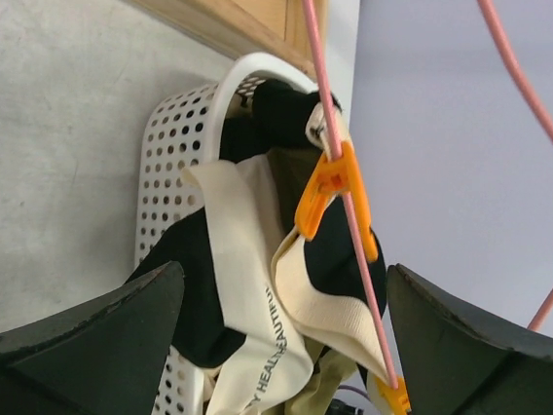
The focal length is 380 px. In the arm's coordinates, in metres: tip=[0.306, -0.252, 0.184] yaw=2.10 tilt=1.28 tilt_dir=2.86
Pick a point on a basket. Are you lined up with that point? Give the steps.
Basket: pixel (185, 125)
Going straight down, the gripper lands at: (21, 236)
Error right in the image ~ 0.075 m
Error up in the image ~ 0.065 m
Image right, in the arm's axes = (cos(yaw), sin(yaw)) = (cos(2.10), sin(2.10)) = (-0.505, 0.863)
Image up, in the arm's axes = (-sin(yaw), cos(yaw)) = (-0.863, -0.505)
Move = error right * image right + error up * image up = 0.075 * (-0.505, 0.863) + 0.065 * (-0.863, -0.505) = (-0.094, 0.032) m
Target = tip + move = (0.306, -0.252) + (-0.094, 0.032) = (0.212, -0.220) m
Length of the move = sqrt((-0.094)**2 + 0.032**2) = 0.099 m
Lined up (within 0.02 m)? 0.099 >= 0.02, so no
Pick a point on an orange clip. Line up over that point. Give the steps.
Orange clip: pixel (336, 177)
Going straight down, the gripper lands at: (21, 236)
Error right in the image ~ 0.033 m
Error up in the image ~ 0.034 m
Image right, in the arm's axes = (cos(yaw), sin(yaw)) = (cos(2.10), sin(2.10)) = (-0.505, 0.863)
Image up, in the arm's axes = (-sin(yaw), cos(yaw)) = (-0.863, -0.505)
Move = error right * image right + error up * image up = 0.033 * (-0.505, 0.863) + 0.034 * (-0.863, -0.505) = (-0.046, 0.011) m
Target = tip + move = (0.306, -0.252) + (-0.046, 0.011) = (0.260, -0.241) m
Length of the move = sqrt((-0.046)**2 + 0.011**2) = 0.047 m
Lined up before moving (within 0.02 m)? 0.047 >= 0.02, so no
